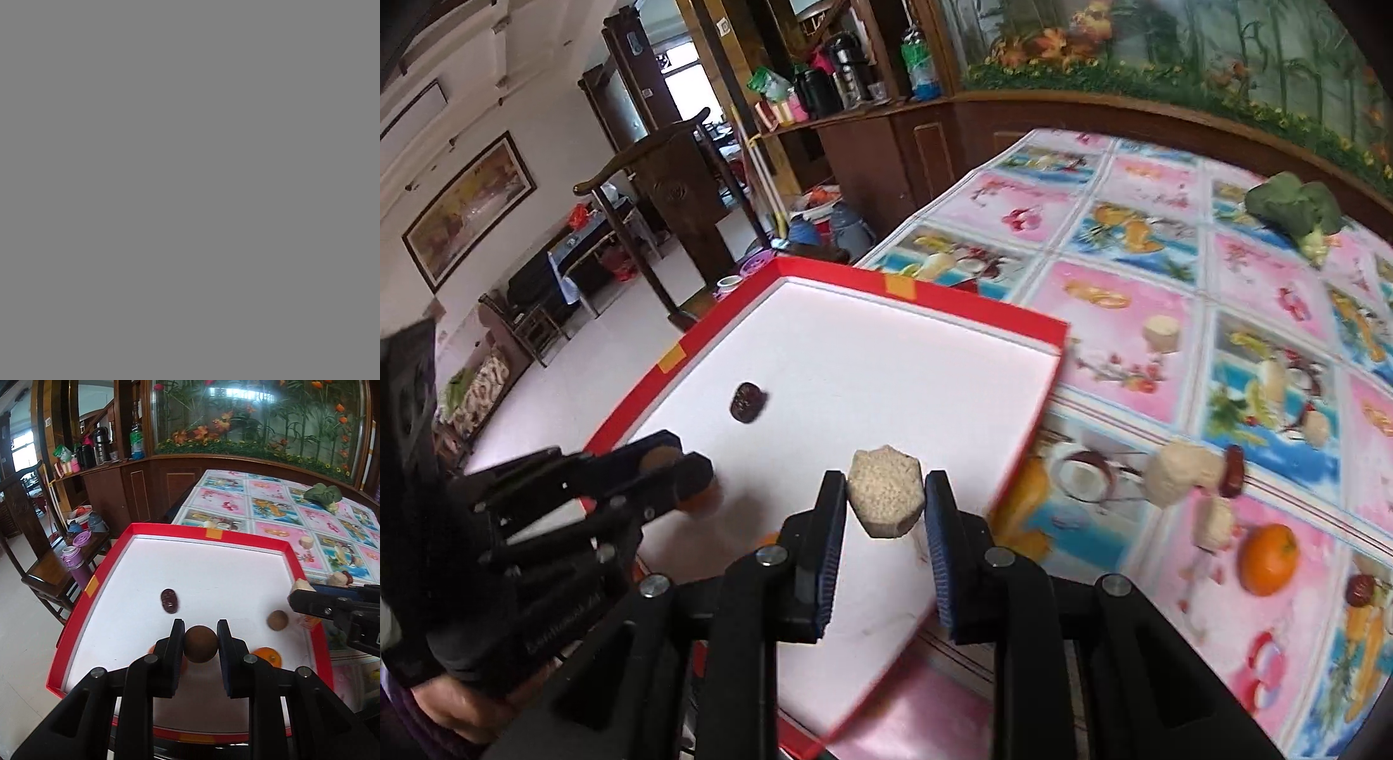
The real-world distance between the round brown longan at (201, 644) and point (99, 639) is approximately 0.122 m.
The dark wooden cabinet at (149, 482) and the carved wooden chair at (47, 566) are 1.048 m apart.
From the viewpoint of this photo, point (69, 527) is 1.321 m away.
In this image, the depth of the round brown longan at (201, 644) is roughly 0.108 m.
